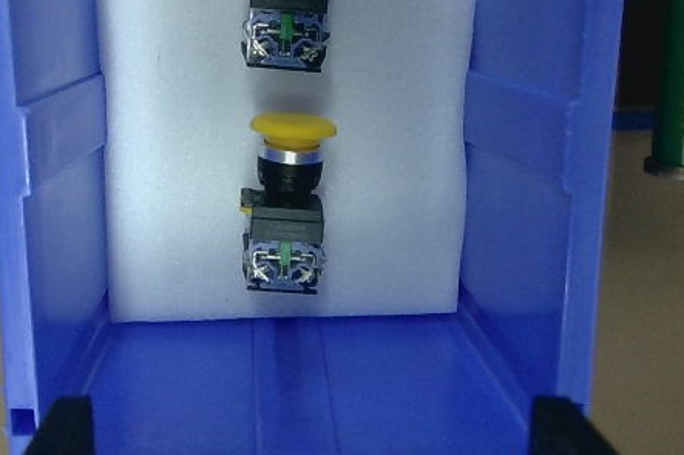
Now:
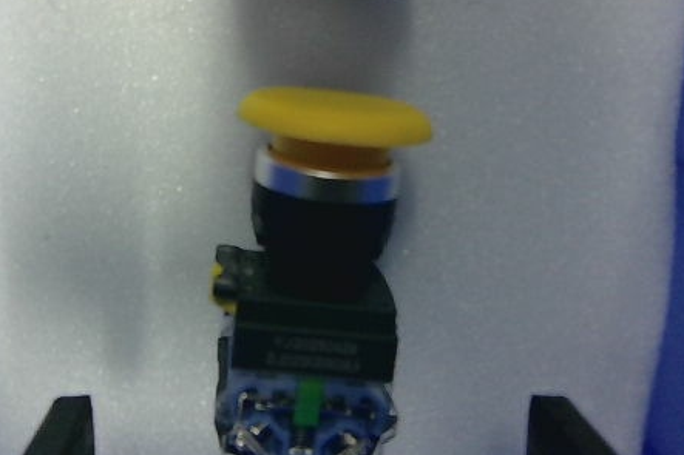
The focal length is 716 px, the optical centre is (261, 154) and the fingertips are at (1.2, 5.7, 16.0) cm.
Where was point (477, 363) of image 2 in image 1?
[372, 243]
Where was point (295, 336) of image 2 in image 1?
[278, 223]
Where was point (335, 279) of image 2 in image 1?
[295, 199]
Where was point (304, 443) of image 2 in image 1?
[284, 273]
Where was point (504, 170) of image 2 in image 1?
[379, 148]
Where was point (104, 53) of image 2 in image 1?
[185, 98]
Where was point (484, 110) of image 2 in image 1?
[368, 119]
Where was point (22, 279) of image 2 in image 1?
[146, 208]
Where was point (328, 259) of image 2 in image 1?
[292, 190]
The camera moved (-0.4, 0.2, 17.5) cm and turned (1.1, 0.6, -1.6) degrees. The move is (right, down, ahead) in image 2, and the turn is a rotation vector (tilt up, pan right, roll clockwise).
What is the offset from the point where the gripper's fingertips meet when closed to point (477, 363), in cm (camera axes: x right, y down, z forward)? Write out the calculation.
In image 1: (372, 243)
Lens distortion: small
Without the rotation = (372, 243) rotated by (-1.1, -0.6, 1.6) degrees = (362, 260)
Shift in x = 362 − 477 = -115 px
Pixels from centre = 362 − 261 = 101 px
Depth = (focal length × move right − pixels from centre × move ahead) / shift = (716 × (-0.4) − 101 × 17.5) / (-115) = (-286.4 − 1767.5) / (-115) = -2053.9 / (-115) = 17.9 cm
Right of the camera = (x − centre x) × depth / focal length = (477 − 261) × 17.9 / 716 = 5.4 cm
Down from the camera = (y − centre y) × depth / focal length = (363 − 154) × 17.9 / 716 = 5.2 cm
From the fingertips = (right, down, depth) − fingertips = (5.4, 5.2, 17.9) − (1.2, 5.7, 16.0) = (4.2, -0.5, 1.9) cm
Is that point where the fingertips would close? no
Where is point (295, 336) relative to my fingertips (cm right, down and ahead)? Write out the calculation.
In image 1: (278, 223)
Lens distortion: small
Without the rotation = (278, 223) rotated by (-1.1, -0.6, 1.6) degrees = (268, 237)
Shift in y = 237 − 336 = -99 px
Pixels from centre = 237 − 154 = 83 px
Depth = (focal length × move down − pixels from centre × move ahead) / shift = (716 × 0.2 − 83 × 17.5) / (-99) = (143.2 − 1452.5) / (-99) = -1309.3 / (-99) = 13.2 cm
Right of the camera = (x − centre x) × depth / focal length = (295 − 261) × 13.2 / 716 = 0.6 cm
Down from the camera = (y − centre y) × depth / focal length = (336 − 154) × 13.2 / 716 = 3.4 cm
From the fingertips = (right, down, depth) − fingertips = (0.6, 3.4, 13.2) − (1.2, 5.7, 16.0) = (-0.6, -2.3, -2.8) cm
Is that point where the fingertips would close? no
